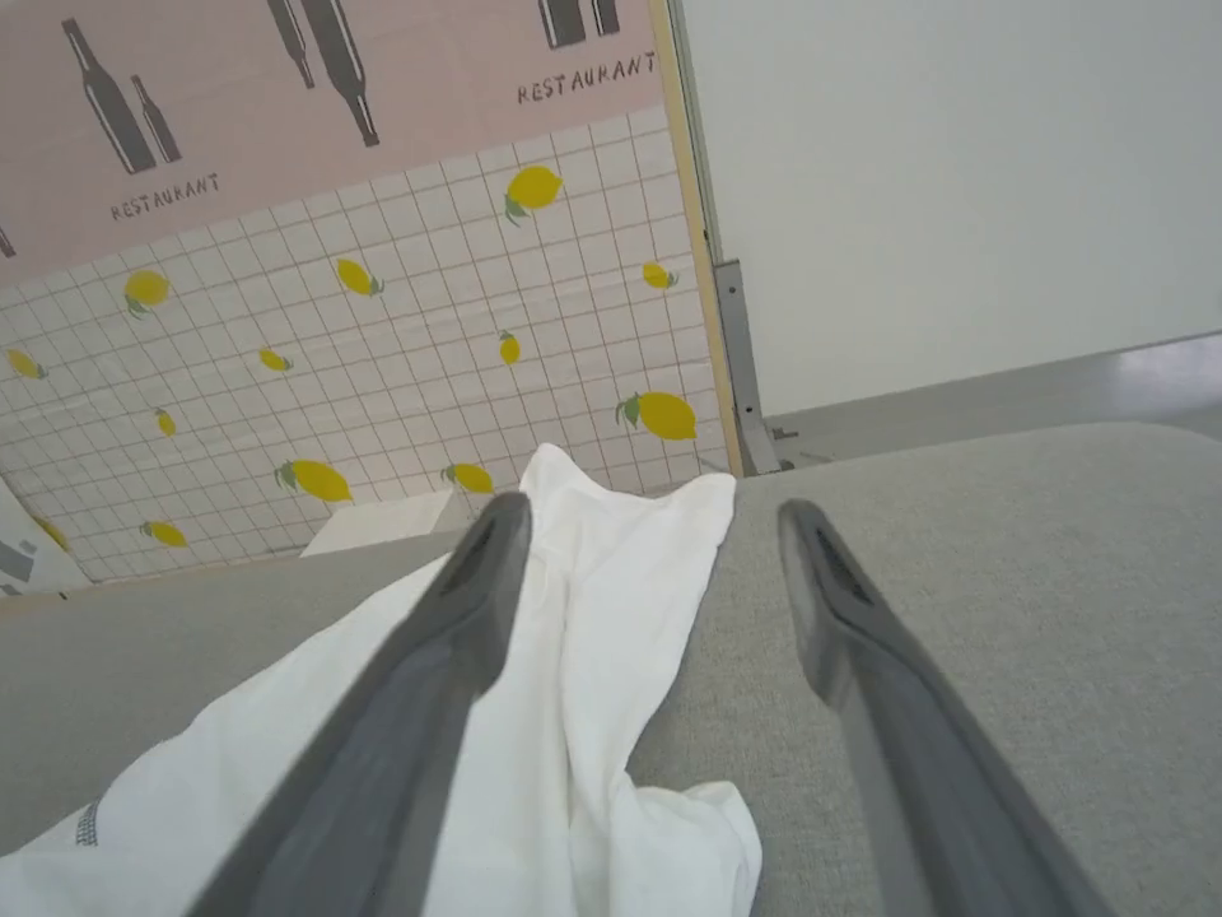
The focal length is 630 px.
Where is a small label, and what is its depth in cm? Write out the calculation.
Location: (549, 87)
Endpoints: (518, 95), (655, 60)
Apparent span = √((655 - 518)² + (95 - 60)²) = 141 px
True span ≈ 17.1 cm
Distance = focal length · true span / apparent span = 630 · 17.1 / 141 = 76.4 cm
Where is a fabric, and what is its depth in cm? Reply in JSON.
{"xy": [565, 842], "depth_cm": 22.7}
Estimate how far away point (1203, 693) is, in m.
0.25
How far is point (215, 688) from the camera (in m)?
0.37
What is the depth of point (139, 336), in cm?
93.3
